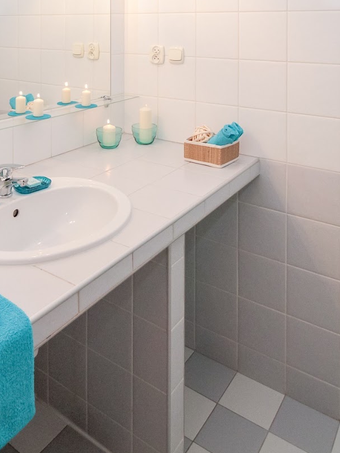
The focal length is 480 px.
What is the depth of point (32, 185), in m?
1.503
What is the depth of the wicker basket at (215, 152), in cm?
176.7
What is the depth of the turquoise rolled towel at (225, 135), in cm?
176.5
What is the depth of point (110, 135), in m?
1.990
